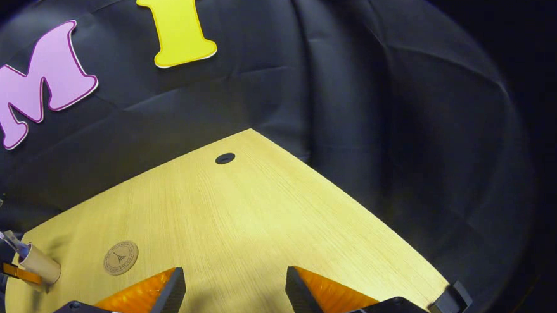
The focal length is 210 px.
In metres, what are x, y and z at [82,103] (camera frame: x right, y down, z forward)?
(-0.473, -0.185, 0.321)

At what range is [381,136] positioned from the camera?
22.43 inches

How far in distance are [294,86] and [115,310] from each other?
0.710m

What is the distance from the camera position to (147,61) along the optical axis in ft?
1.274

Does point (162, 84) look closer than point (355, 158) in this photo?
Yes

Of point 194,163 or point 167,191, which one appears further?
point 194,163

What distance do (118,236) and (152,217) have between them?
9.9 cm

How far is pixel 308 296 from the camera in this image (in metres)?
0.093

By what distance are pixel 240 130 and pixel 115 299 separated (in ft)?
2.079

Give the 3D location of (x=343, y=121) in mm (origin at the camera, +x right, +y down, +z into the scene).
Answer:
(207, -127, 616)

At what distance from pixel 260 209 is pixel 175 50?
488mm

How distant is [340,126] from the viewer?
0.628m

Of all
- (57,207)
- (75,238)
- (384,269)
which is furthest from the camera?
(57,207)

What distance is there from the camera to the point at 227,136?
2.142ft

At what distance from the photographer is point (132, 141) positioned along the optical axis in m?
0.472

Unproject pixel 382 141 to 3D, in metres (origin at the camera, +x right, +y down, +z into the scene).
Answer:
(0.324, -0.060, 0.573)

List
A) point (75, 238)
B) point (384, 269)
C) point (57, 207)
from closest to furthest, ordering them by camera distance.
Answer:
point (384, 269), point (75, 238), point (57, 207)

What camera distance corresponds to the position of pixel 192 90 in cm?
50.4

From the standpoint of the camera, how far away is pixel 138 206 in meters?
0.393

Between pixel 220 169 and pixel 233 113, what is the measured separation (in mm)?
227

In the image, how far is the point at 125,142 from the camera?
459 mm

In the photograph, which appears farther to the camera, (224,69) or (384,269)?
(224,69)

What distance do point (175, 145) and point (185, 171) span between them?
0.384 ft
